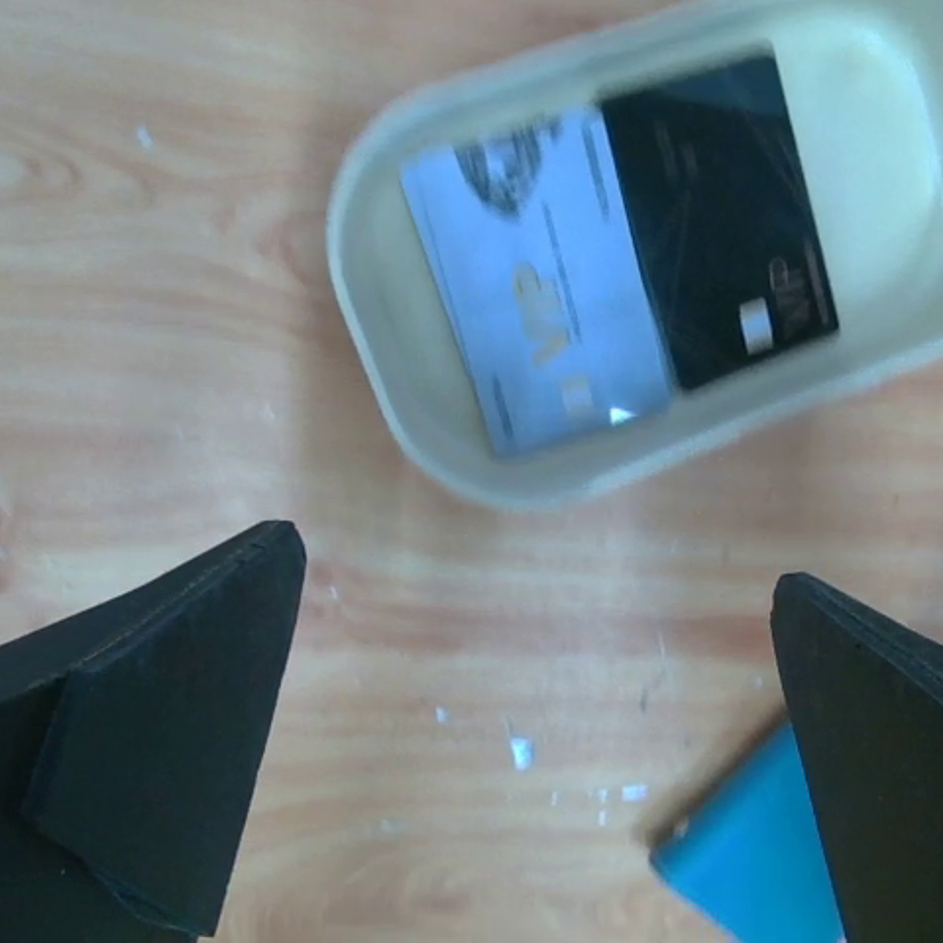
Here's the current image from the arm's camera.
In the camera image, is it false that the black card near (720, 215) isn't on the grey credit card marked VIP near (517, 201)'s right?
Yes
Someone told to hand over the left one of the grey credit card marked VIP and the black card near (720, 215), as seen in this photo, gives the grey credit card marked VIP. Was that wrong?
No
